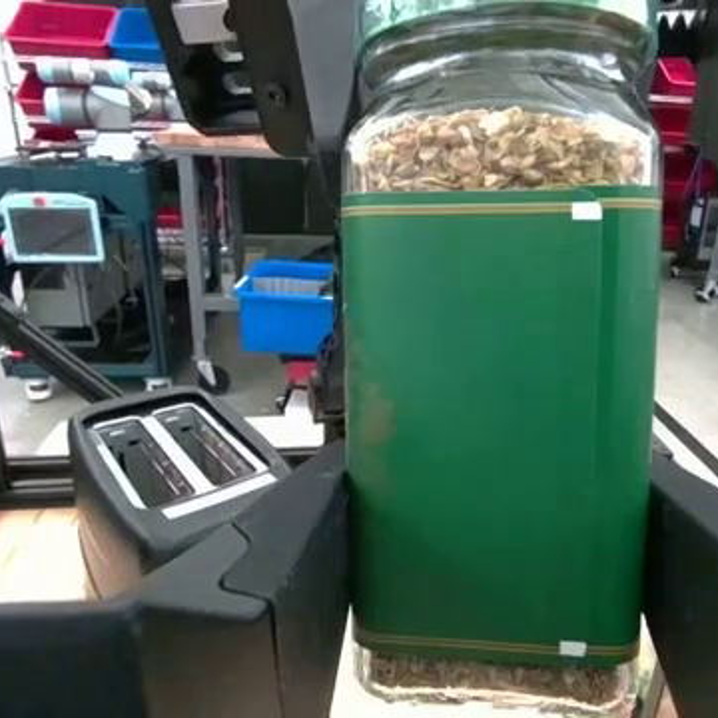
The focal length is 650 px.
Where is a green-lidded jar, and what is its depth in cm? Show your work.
Pixel: (499, 379)
Opposite edges: (339, 350), (654, 358)
Size in the image = √((654 - 339)² + (358 - 350)²) = 315 px
Actual size ≈ 4.2 cm
Depth = focal length · actual size / size in the image = 650 · 4.2 / 315 = 8.7 cm
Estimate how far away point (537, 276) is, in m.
0.081
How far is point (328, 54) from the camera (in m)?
0.103
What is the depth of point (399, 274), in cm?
8.3
